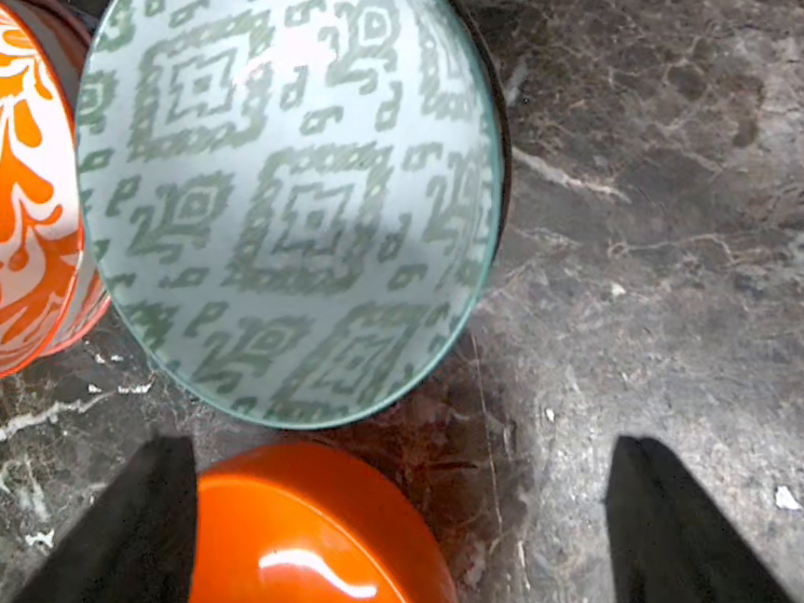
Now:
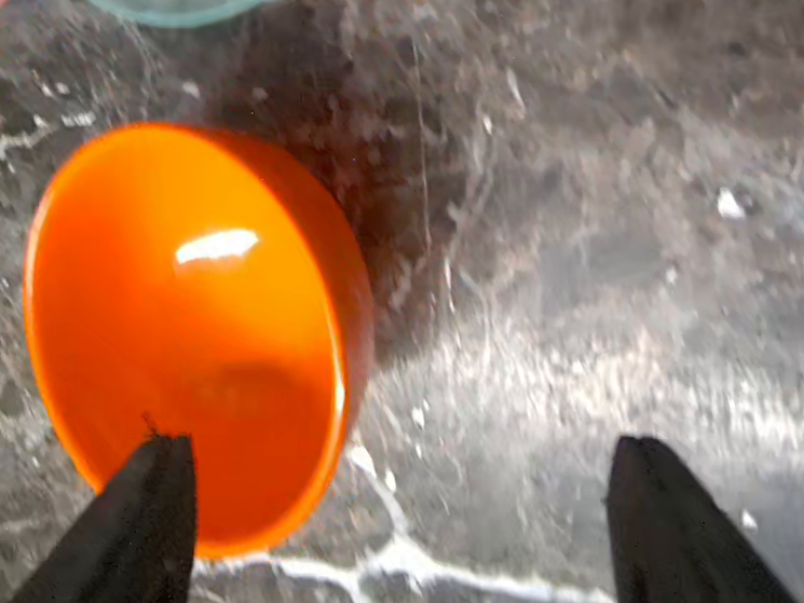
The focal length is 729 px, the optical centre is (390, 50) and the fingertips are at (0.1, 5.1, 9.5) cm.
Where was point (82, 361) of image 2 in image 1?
out of view
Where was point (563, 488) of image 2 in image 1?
out of view
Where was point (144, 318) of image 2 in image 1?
out of view
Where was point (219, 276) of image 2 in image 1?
[303, 578]
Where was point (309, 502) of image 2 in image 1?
out of view
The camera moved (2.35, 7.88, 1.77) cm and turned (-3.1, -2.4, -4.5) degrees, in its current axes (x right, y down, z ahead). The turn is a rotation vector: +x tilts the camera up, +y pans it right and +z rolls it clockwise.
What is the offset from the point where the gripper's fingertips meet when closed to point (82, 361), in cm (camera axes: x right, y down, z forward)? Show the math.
Match in image 1: out of view, so can't triangulate
Depth by eye ≈ 22.7 cm
Right of the camera ≈ -9.6 cm
Down from the camera ≈ 9.0 cm
From the fingertips = (right, down, depth) - fingertips = (-9.6, 9.0, 22.7) - (0.1, 5.1, 9.5) = (-9.7, 3.9, 13.2) cm
If I closed now, would that point be between the fingertips? no
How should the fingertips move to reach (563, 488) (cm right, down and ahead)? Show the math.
Match in image 1: out of view, so can't triangulate
Depth by eye ≈ 21.5 cm
Right of the camera ≈ 5.1 cm
Down from the camera ≈ 12.0 cm
From the fingertips = (right, down, depth) - fingertips = (5.1, 12.0, 21.5) - (0.1, 5.1, 9.5) = (5.0, 6.9, 12.0) cm
If I closed now, would that point be between the fingertips? no
